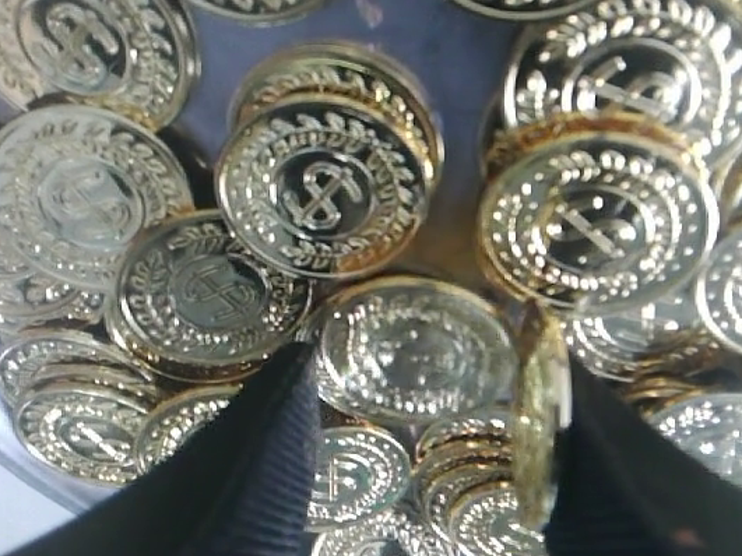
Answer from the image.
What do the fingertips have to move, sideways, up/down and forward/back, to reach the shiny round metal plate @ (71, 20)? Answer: The displacement from the fingertips to the shiny round metal plate @ (71, 20) in the end-effector frame is 0.049m to the left, 0.063m up and 0.001m back.
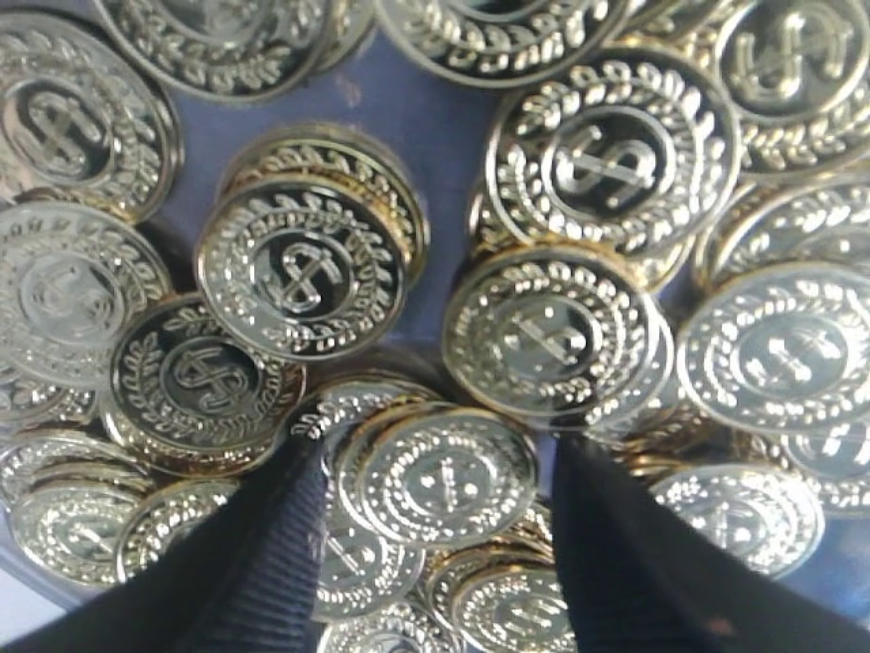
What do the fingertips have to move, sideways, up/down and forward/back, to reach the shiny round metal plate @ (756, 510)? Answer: The displacement from the fingertips to the shiny round metal plate @ (756, 510) in the end-effector frame is 0.055m to the right, 0.002m down and 0.004m back.
